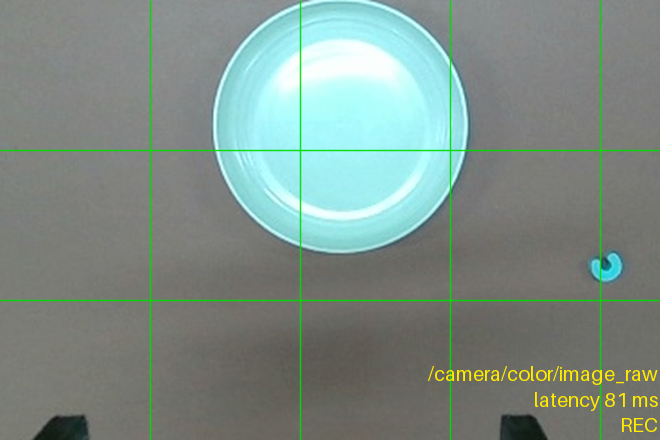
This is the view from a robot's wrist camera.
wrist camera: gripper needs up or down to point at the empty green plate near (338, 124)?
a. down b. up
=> b.
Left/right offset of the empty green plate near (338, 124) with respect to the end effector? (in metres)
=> right 0.007 m
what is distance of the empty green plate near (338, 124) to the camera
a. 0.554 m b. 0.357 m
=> a.
